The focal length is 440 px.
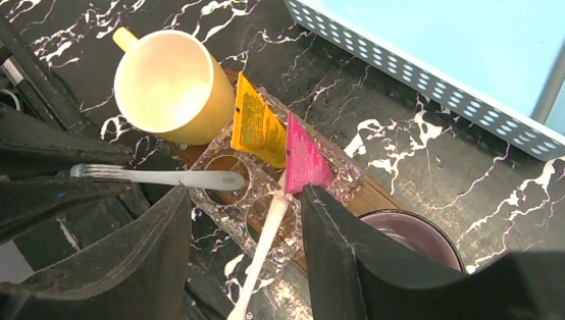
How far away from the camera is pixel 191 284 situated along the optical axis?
0.441 meters

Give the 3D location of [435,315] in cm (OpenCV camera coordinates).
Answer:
(1.6, 1.7, 5.0)

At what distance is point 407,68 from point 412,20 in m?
0.085

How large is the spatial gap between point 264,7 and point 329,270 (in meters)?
0.404

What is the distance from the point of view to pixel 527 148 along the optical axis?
1.231 feet

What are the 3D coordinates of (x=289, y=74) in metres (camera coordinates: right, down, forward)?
(0.006, -0.086, 0.444)

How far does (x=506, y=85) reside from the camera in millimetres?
402

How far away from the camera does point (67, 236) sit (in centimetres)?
45.9

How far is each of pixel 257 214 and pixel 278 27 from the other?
8.80 inches

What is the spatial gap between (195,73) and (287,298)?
21.7 cm

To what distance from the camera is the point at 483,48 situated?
0.411m

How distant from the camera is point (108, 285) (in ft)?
0.220

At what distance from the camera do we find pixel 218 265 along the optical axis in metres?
0.426

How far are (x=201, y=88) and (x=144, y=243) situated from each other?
26.5 centimetres

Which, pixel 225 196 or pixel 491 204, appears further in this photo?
pixel 491 204

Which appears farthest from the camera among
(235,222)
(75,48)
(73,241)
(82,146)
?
(75,48)

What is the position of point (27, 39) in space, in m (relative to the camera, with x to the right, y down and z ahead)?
(-0.315, -0.148, 0.514)

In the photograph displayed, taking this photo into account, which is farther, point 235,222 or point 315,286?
point 235,222

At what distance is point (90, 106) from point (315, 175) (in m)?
0.319

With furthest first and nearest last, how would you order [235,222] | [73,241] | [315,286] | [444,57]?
[73,241], [444,57], [235,222], [315,286]

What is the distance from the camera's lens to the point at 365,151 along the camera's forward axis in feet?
1.372

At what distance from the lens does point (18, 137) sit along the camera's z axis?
165 mm

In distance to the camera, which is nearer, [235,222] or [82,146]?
[82,146]
